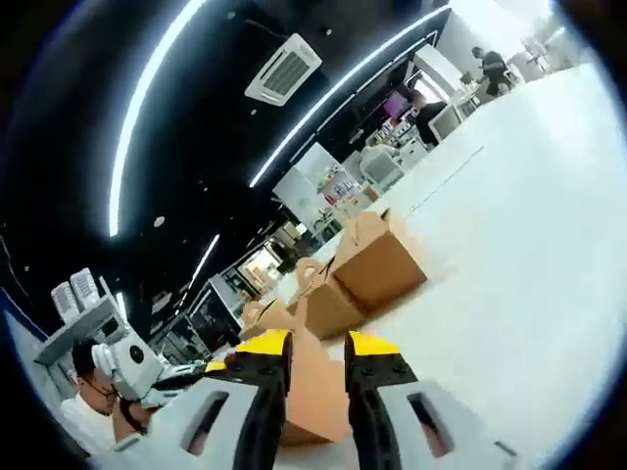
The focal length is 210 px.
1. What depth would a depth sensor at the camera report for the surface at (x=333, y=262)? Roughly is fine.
0.29 meters.
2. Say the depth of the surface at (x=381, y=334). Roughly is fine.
0.22 meters.
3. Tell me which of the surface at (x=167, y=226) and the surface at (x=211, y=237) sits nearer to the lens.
The surface at (x=167, y=226).
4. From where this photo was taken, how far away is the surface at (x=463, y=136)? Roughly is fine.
0.58 meters.
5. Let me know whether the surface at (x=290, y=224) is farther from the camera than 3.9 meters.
Yes.
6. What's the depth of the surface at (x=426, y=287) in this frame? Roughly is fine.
0.22 meters.
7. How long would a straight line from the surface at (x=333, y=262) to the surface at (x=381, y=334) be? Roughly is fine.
0.12 meters.
